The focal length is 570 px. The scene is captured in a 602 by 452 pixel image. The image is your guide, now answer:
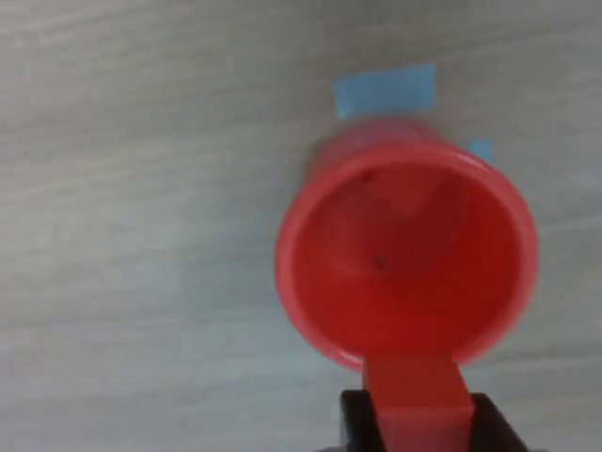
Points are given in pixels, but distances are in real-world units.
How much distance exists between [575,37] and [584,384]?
18.5cm

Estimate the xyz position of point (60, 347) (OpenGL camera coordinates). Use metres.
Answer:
(-0.131, -0.065, -0.317)

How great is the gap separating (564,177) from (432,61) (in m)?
0.084

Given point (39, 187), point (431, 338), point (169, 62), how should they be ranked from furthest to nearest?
point (39, 187) → point (169, 62) → point (431, 338)

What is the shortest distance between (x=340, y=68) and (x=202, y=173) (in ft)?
0.265

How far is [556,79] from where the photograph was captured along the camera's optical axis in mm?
253

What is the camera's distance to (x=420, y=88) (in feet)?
0.839

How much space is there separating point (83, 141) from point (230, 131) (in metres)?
0.069

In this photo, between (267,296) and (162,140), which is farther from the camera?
(267,296)

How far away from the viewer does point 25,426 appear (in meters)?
0.341

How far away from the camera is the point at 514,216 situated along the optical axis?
7.79 inches

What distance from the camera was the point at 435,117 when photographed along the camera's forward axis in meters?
0.261

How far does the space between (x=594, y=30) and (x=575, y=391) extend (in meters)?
0.190

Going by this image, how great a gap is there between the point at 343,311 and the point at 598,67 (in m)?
0.152

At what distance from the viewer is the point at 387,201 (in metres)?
0.272

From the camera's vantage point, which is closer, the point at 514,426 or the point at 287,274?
the point at 287,274

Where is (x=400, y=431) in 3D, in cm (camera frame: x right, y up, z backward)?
(2.4, -4.9, -14.0)

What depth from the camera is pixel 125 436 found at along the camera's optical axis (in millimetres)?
343

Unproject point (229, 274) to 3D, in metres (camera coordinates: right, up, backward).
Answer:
(-0.037, -0.024, -0.296)

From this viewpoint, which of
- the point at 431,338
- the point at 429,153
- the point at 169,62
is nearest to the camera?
the point at 429,153

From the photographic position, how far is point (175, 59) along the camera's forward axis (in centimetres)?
25.4

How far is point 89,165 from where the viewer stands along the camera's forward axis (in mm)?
274
